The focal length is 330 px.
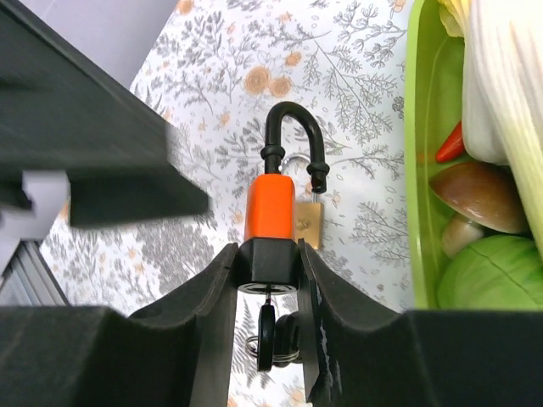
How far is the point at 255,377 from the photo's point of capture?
369 mm

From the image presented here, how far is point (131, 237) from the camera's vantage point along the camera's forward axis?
0.504 m

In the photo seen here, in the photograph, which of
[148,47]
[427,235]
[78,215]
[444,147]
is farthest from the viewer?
[148,47]

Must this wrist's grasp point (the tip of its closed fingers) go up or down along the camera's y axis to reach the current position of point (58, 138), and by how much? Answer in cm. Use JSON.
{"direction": "up", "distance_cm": 3.7}

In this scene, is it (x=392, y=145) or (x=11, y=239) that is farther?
(x=11, y=239)

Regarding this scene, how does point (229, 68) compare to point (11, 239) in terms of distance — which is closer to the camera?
point (229, 68)

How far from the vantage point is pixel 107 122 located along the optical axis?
0.090 m

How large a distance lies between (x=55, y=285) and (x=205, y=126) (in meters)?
0.395

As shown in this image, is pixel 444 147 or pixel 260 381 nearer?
pixel 444 147

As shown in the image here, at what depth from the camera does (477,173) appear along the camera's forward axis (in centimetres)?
24.6

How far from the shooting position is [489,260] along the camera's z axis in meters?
0.214

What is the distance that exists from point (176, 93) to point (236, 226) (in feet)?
0.807

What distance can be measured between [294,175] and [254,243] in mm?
282

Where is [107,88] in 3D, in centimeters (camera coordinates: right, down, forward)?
(-4.6, -3.3, 9.3)

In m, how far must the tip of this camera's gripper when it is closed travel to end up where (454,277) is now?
0.158

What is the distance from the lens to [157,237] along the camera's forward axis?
0.476 meters

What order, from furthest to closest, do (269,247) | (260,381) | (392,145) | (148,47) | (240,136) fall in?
(148,47) → (240,136) → (260,381) → (392,145) → (269,247)

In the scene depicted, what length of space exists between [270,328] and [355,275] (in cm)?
23.6

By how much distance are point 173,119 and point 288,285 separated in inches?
17.83

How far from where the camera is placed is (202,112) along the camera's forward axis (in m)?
0.480

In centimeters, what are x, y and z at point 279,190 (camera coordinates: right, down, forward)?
(0.3, -0.6, 12.4)

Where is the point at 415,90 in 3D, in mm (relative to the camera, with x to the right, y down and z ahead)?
(114, -93, 262)

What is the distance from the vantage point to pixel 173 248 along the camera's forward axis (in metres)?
0.460

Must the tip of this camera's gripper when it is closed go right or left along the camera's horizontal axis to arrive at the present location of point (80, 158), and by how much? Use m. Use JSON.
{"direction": "left", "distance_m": 0.049}

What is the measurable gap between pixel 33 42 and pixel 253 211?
0.082m

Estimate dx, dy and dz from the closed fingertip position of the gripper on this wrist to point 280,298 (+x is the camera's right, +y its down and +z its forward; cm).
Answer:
(1.1, 8.3, 22.3)

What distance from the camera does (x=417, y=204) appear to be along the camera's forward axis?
0.808ft
